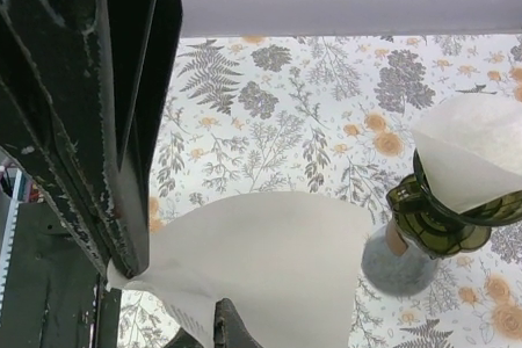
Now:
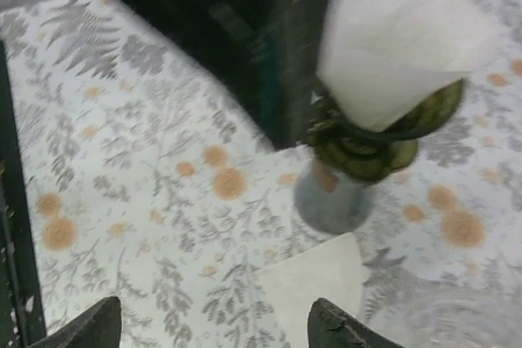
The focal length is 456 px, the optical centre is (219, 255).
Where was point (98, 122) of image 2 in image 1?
[205, 147]
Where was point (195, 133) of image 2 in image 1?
[286, 177]
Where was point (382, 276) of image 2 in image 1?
[426, 344]
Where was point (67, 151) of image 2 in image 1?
[174, 165]
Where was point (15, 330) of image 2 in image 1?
[94, 303]
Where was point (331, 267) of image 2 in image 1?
[381, 323]
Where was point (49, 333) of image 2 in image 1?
[121, 314]
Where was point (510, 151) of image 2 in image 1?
out of view
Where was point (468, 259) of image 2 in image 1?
out of view
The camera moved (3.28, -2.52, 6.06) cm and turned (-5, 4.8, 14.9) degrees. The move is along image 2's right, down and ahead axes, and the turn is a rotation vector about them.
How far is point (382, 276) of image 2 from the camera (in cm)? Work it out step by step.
Match in image 1: (426, 344)
Lens distortion: small
Without the rotation = (426, 344) rotated by (5, -4.8, -14.9) degrees = (390, 253)
Disparity in y = 253 - 276 = -23 px
Pixels from centre = 253 - 255 = -2 px
Depth = (focal length * move down - pixels from centre * move ahead) / disparity = (456 * (-2.52) - (-2) * 6.06) / (-23) = (-1149.12 - (-12.12)) / (-23) = -1137 / (-23) = 49.4 cm
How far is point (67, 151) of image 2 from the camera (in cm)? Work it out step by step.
Match in image 1: (174, 165)
Lens distortion: small
Without the rotation = (174, 165) rotated by (5, -4.8, -14.9) degrees = (106, 142)
Disparity in x = 106 - 67 = 39 px
Pixels from centre = 106 - 219 = -113 px
Depth = (focal length * move right - pixels from centre * move ahead) / disparity = (456 * 3.28 - (-113) * 6.06) / 39 = (1495.68 - (-684.78)) / 39 = 2180.46 / 39 = 55.9 cm
